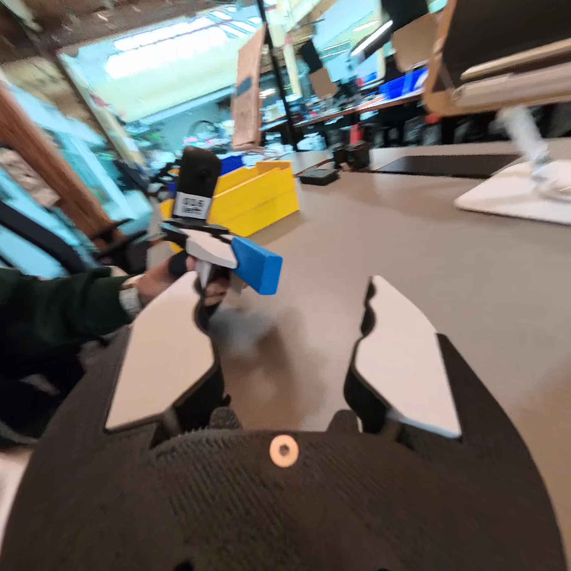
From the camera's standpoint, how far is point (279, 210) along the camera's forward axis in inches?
20.63

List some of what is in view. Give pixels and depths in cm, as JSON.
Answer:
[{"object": "grey table", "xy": [401, 247], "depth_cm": 31.7}, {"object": "blue block", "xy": [258, 267], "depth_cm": 17.4}, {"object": "yellow bin", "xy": [256, 197], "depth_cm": 48.5}]

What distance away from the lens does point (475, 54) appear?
255 mm

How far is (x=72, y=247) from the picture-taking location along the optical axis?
1.098 metres

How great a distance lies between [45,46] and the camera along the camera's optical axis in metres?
3.848

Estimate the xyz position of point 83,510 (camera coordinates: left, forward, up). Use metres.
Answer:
(0.038, 0.045, -0.042)

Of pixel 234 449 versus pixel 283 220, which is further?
pixel 283 220

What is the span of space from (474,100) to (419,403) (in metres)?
0.351

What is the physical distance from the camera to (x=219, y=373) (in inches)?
2.91

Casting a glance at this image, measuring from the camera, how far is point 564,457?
0.126m

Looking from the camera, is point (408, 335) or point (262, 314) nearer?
point (408, 335)

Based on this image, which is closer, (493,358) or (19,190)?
(493,358)

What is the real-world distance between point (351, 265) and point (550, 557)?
292 mm

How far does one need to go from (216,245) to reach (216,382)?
0.156 meters

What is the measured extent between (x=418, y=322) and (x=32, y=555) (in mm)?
112

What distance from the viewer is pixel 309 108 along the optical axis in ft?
12.638

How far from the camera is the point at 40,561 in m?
0.039

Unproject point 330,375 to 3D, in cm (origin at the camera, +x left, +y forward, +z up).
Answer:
(-3.9, 20.6, -7.7)
